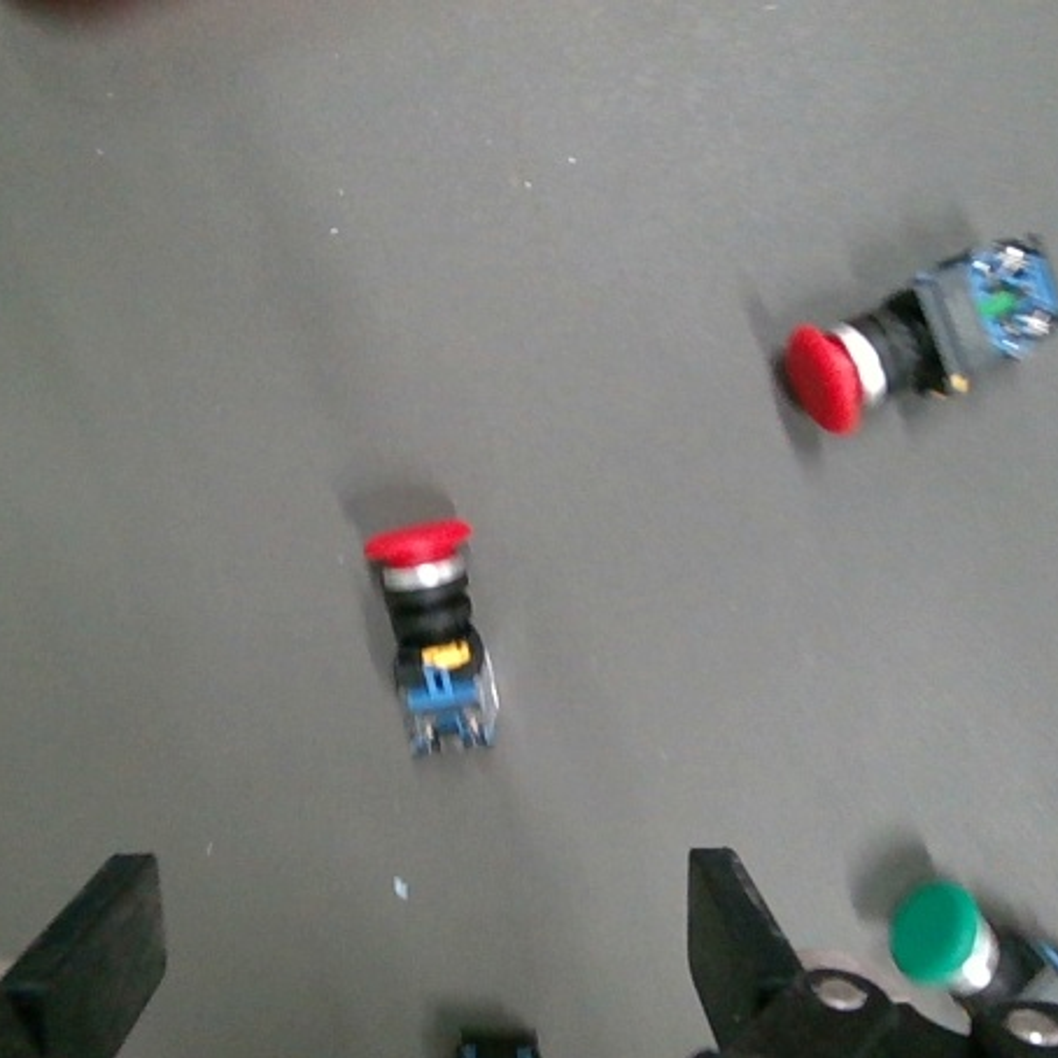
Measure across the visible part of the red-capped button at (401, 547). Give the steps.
True size ≈ 3.6 cm
Edge pixels: (364, 554), (470, 535)
Size in pixels = √((470 - 364)² + (554 - 535)²) = 108 px
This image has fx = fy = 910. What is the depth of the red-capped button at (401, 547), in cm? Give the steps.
Distance from the camera = focal length × true size / size in pixels = 910 × 3.6 / 108 = 30.3 cm
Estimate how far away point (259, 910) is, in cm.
36.7
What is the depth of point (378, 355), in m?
0.324
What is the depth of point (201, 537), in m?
0.341
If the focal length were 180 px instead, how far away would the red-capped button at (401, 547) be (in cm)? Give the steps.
Distance from the camera = focal length × true size / size in pixels = 180 × 3.6 / 108 = 6.0 cm
